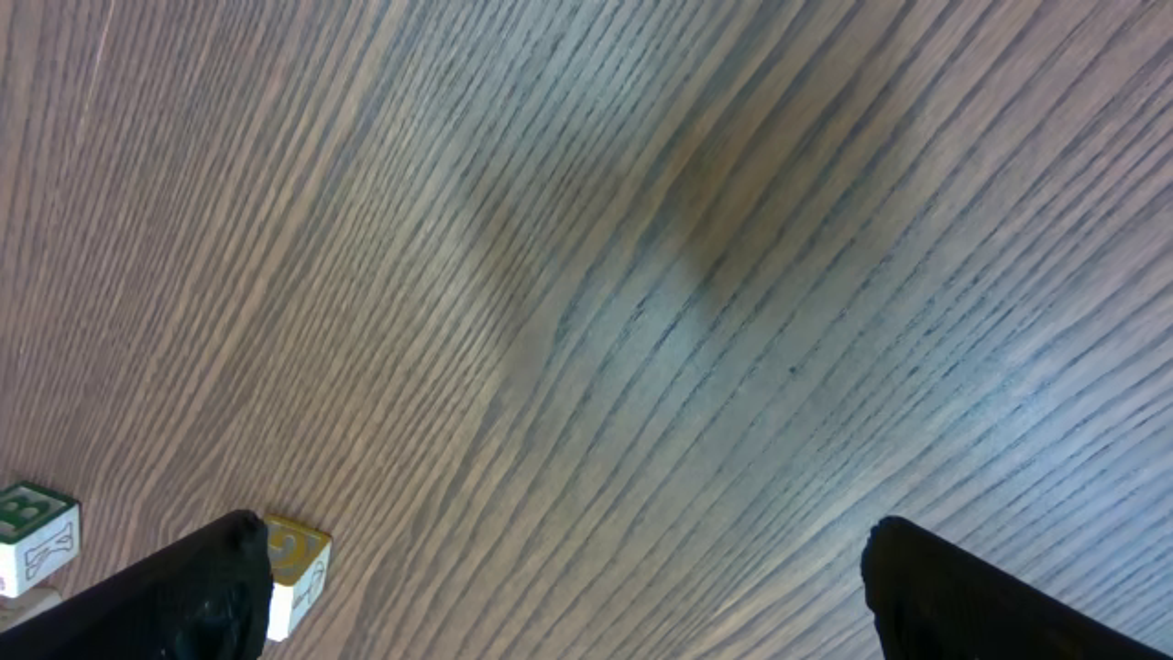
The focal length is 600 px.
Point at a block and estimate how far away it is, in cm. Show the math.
Location: (39, 512)
Edges: (40, 488), (40, 580)
Span in pixels = 580 - 488 = 92 px
Physical span: about 4.0 cm
Depth = focal length * physical span / span in pixels = 600 * 4.0 / 92 = 26.1 cm
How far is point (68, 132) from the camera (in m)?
0.206
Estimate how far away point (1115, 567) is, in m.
0.199
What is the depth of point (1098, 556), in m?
0.198
